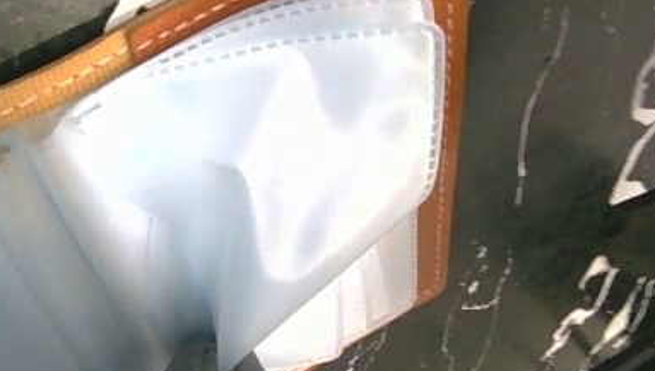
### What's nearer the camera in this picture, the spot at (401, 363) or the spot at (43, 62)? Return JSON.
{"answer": "spot at (43, 62)"}

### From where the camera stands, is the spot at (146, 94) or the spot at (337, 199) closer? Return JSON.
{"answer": "spot at (146, 94)"}

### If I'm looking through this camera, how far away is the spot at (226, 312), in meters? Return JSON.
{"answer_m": 0.13}

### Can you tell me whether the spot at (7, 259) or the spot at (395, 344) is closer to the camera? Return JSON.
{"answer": "spot at (7, 259)"}

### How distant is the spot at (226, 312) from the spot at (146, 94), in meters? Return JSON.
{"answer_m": 0.04}

